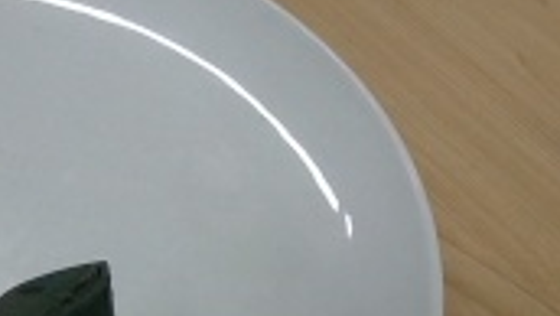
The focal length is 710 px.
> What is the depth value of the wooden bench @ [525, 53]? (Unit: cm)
Somewhere near 27.2 centimeters.
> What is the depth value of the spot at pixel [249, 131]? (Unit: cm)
Somewhere near 18.8 centimeters.
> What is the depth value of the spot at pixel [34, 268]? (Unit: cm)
Somewhere near 15.1 centimeters.
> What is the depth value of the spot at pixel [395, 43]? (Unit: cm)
Somewhere near 25.2 centimeters.
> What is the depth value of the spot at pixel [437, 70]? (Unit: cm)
Somewhere near 24.8 centimeters.
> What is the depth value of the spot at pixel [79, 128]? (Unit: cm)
Somewhere near 18.1 centimeters.
